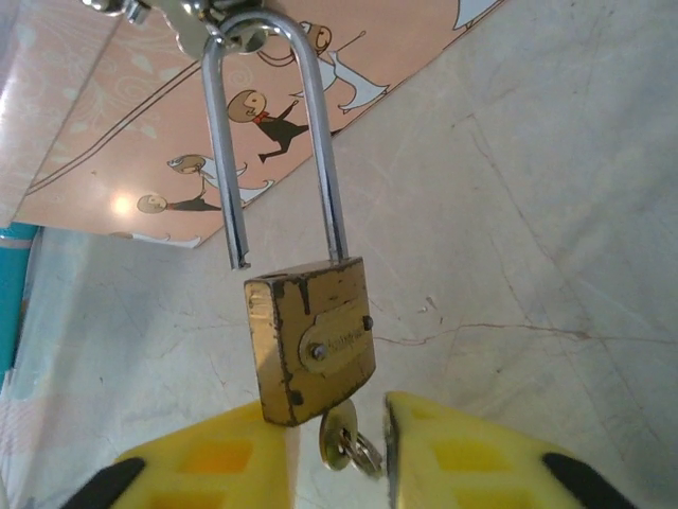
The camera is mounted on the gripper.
Where in the image can you see the box clasp?
(228, 27)

Find a small metal key and give the pixel.
(337, 437)

Point to a small brass padlock, then give the depth in millimeters.
(313, 339), 77 millimetres

